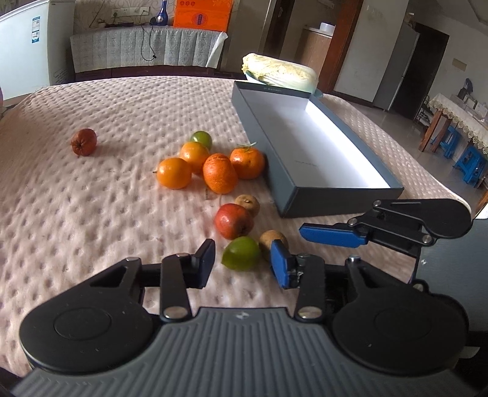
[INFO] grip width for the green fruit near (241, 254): 25 mm
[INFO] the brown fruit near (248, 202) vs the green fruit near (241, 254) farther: The brown fruit
